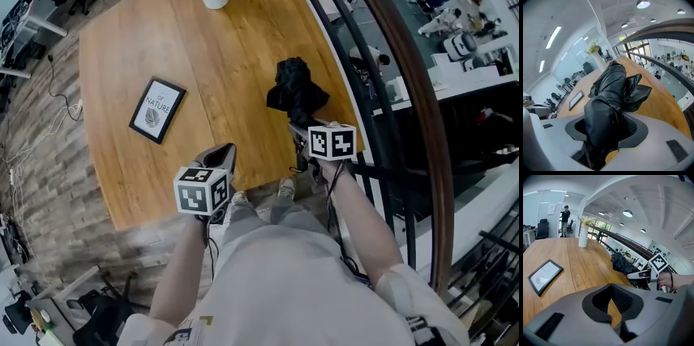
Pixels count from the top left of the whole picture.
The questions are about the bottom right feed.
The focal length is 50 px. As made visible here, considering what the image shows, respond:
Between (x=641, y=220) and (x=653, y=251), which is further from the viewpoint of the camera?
(x=653, y=251)

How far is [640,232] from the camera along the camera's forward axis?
4.869 m

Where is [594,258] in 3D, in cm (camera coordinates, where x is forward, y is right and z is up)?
(44.2, -12.4, 1.9)

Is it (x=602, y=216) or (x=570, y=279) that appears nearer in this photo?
(x=570, y=279)

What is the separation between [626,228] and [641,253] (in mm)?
7224

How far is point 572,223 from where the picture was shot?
2.968 meters

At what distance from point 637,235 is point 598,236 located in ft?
20.130

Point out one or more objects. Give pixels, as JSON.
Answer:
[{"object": "person", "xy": [564, 220]}, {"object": "black desk chair", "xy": [542, 230]}]

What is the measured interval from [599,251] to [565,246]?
380 mm

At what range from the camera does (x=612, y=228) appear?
21.529ft

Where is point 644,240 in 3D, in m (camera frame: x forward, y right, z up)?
(4.897, 4.116, 2.257)

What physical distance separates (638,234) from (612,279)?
22.324 ft

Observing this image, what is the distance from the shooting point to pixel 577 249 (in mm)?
451

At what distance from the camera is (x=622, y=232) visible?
21.371 ft

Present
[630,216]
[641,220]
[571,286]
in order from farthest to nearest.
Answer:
[641,220], [630,216], [571,286]

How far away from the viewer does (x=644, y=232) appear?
3699mm

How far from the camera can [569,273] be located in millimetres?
249

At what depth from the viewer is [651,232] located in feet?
13.066
